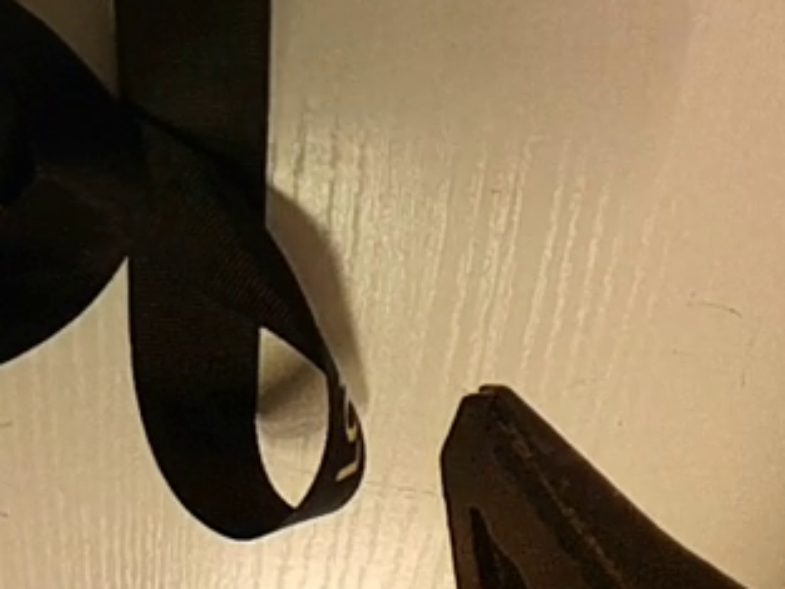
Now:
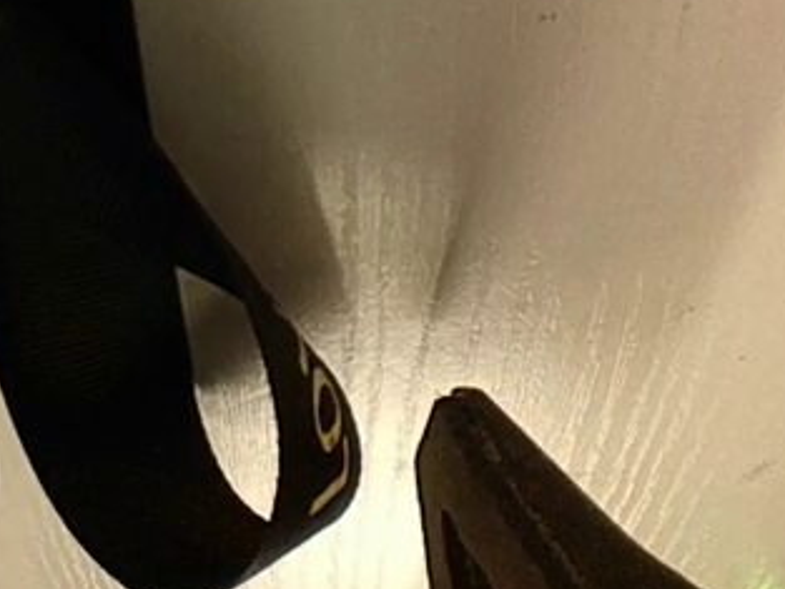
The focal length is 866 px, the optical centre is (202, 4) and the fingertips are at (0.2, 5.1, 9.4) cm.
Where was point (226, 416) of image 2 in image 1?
[270, 444]
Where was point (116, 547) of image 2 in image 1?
[198, 499]
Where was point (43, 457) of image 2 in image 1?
[155, 431]
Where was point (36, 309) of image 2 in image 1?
[170, 353]
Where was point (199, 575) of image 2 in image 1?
[250, 524]
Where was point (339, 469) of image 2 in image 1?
[354, 458]
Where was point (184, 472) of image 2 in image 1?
[243, 461]
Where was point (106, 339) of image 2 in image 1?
[210, 374]
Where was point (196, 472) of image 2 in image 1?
[250, 463]
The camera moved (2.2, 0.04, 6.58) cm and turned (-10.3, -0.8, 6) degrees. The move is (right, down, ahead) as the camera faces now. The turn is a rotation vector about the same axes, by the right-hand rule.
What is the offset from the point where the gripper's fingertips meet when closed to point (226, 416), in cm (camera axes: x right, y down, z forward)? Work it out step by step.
Match in image 1: (270, 444)
Lens distortion: too large to triangulate
Estimated depth ≈ 11.3 cm
Right of the camera ≈ 0.3 cm
Down from the camera ≈ 5.8 cm
Offset = (right, down, depth) - fingertips = (0.3, 5.8, 11.3) - (0.2, 5.1, 9.4) = (0.1, 0.7, 1.9) cm
If I closed now, would that point be between the fingertips? maybe
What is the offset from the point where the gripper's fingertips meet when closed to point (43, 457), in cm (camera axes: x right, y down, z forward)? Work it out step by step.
Match in image 1: (155, 431)
Lens distortion: too large to triangulate
Estimated depth ≈ 10.5 cm
Right of the camera ≈ -2.2 cm
Down from the camera ≈ 6.1 cm
Offset = (right, down, depth) - fingertips = (-2.2, 6.1, 10.5) - (0.2, 5.1, 9.4) = (-2.4, 1.0, 1.1) cm
If I closed now, would that point be between the fingertips? maybe
